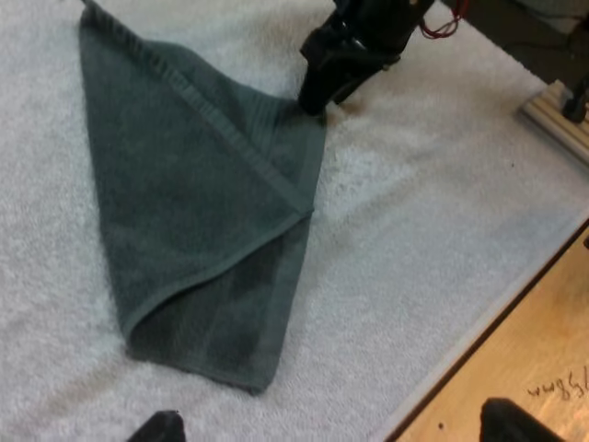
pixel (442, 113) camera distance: 55.5 centimetres
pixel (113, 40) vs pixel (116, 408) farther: pixel (113, 40)
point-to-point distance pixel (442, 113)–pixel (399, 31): 13.1 centimetres
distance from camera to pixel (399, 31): 44.5 centimetres
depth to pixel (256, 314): 38.8 centimetres
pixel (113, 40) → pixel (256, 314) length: 27.7 centimetres
